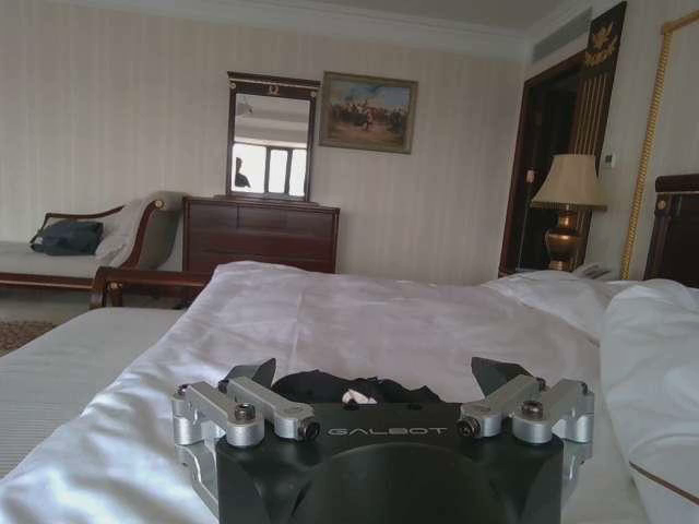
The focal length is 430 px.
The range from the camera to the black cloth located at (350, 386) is 598 mm.
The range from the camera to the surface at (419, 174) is 3814 mm.
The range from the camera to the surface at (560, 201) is 2520 mm.
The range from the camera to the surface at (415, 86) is 3682 mm.
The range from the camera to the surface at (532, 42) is 3649 mm.
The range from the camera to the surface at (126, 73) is 3434 mm.
